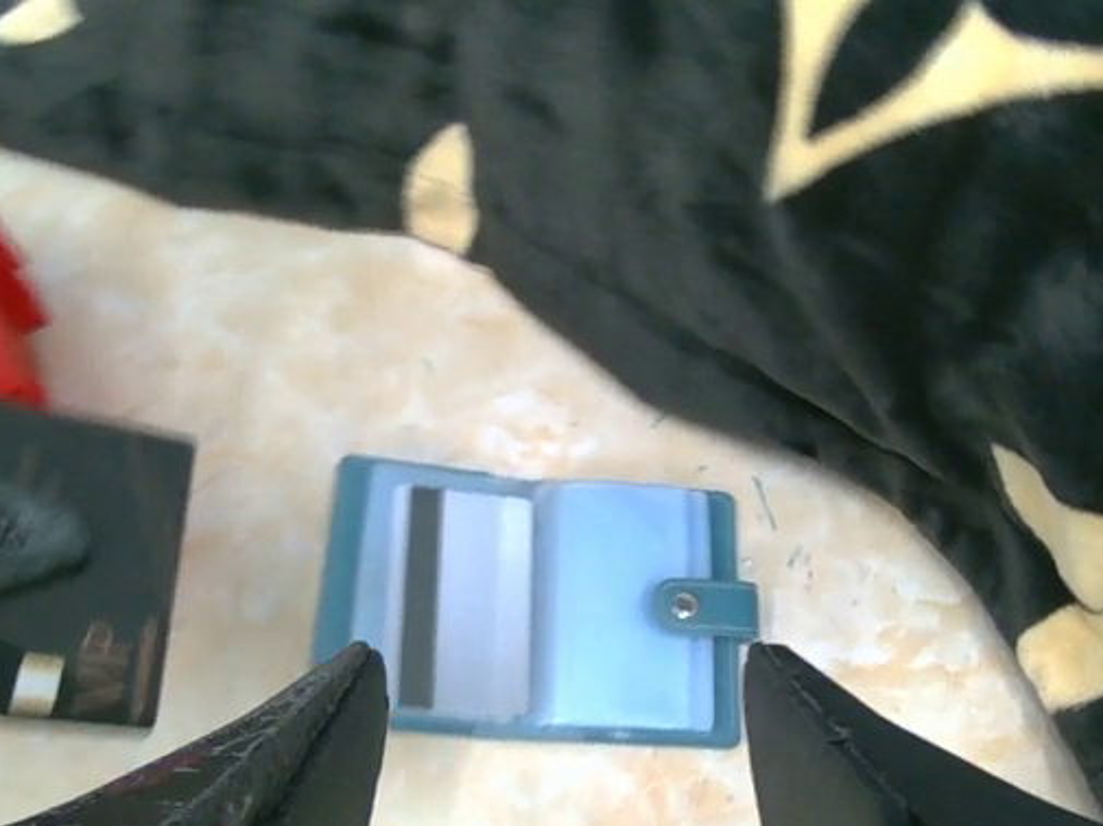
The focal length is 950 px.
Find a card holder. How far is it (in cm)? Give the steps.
Location: (544, 599)
Edges: (322, 587), (756, 629)
Apparent size = sqrt((756 - 322)^2 + (629 - 587)^2) = 436 px
Physical size ≈ 16.1 cm
Distance from the camera = focal length * physical size / apparent size = 950 * 16.1 / 436 = 35.1 cm
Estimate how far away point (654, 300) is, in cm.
35.2
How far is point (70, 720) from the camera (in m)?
0.213
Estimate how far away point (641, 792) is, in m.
0.345
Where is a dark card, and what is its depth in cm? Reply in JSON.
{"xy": [44, 650], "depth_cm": 21.7}
